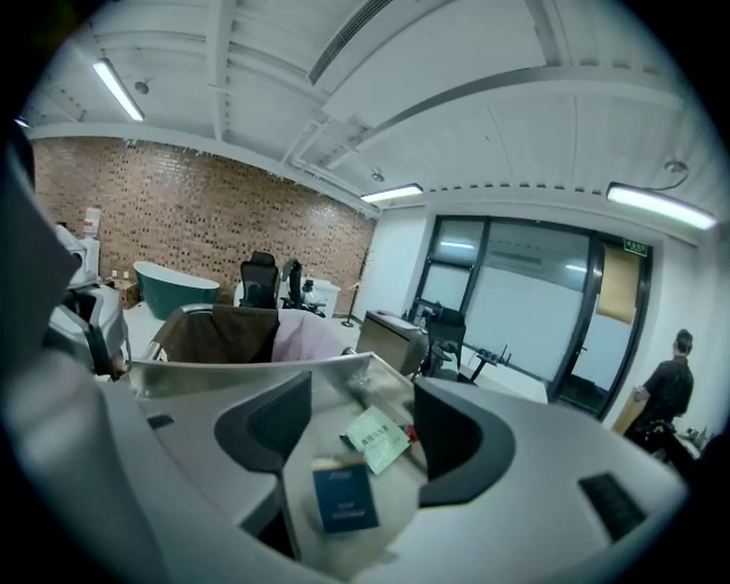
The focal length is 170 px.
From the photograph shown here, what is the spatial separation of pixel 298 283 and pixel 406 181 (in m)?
2.43

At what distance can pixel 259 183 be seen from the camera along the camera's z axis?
2401 mm

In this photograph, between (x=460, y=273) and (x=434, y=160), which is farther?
(x=460, y=273)

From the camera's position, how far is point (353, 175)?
9.159ft

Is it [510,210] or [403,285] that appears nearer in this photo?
[510,210]

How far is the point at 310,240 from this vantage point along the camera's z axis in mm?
3267

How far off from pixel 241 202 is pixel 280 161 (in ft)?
3.23

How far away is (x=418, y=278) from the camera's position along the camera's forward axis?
122.70 inches

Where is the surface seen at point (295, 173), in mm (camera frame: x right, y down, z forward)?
(-1223, -2093, 2603)

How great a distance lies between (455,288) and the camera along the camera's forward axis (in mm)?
2667

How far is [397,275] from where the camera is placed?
3.25 m

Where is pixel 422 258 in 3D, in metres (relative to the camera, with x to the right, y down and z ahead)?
(1.068, -0.609, 3.056)

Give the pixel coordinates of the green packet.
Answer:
(378,439)

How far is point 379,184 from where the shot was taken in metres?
2.94

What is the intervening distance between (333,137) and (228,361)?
252.6 centimetres

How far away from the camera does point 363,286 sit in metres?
3.95

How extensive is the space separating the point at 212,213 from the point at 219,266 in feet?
2.93

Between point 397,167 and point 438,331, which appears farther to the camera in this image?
point 397,167
